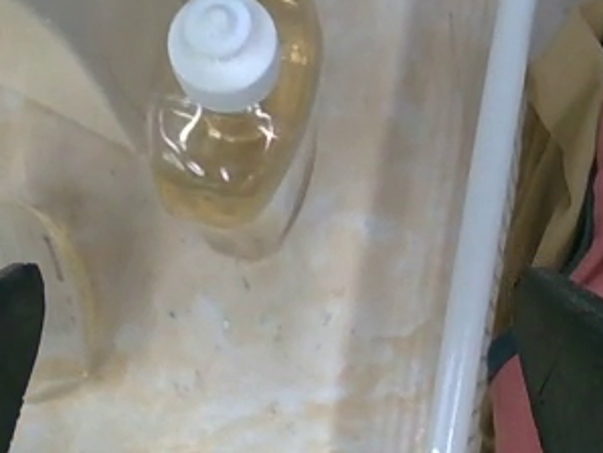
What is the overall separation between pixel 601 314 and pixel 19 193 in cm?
33.1

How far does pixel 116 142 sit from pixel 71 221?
44 mm

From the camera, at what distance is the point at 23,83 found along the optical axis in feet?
1.304

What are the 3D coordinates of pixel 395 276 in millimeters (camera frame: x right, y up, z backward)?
(45, -23, -384)

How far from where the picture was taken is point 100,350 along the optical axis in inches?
14.97

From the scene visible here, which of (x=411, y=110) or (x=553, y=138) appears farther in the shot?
(x=411, y=110)

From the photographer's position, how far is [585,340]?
0.371 feet

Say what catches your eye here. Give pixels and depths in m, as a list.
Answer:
- white tub (510, 41): 0.288 m

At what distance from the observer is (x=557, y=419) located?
12.7 cm

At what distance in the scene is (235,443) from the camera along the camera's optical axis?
0.374m

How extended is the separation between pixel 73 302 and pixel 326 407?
0.125 m

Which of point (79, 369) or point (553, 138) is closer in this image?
point (553, 138)

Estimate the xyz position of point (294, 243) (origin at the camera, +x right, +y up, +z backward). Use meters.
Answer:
(-0.003, -0.008, -0.386)

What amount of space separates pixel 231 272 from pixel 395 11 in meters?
0.156

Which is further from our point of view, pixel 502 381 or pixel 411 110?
pixel 411 110

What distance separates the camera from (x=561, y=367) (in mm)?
124

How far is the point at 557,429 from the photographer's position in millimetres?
127

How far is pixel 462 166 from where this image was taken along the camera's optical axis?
0.390 m
